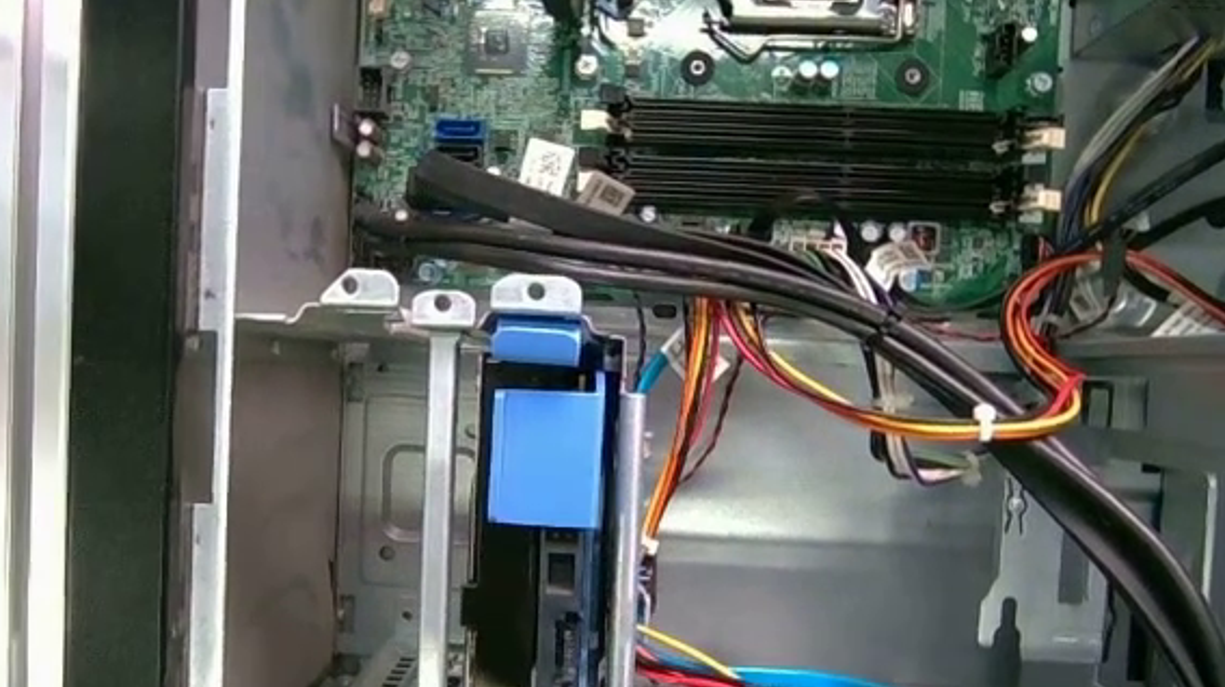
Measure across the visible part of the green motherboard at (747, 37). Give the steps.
Real size ~ 24.6 cm
Edge pixels: (361, 37), (1059, 37)
Size in the image = 1059 - 361 = 698 px
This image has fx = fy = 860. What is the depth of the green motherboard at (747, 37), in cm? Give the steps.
Distance = focal length * real size / size in the image = 860 * 24.6 / 698 = 30.3 cm
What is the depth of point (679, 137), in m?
0.296
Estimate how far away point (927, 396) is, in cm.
25.2
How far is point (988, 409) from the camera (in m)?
0.217
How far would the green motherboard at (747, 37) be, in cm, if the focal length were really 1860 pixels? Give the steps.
Distance = focal length * real size / size in the image = 1860 * 24.6 / 698 = 65.6 cm
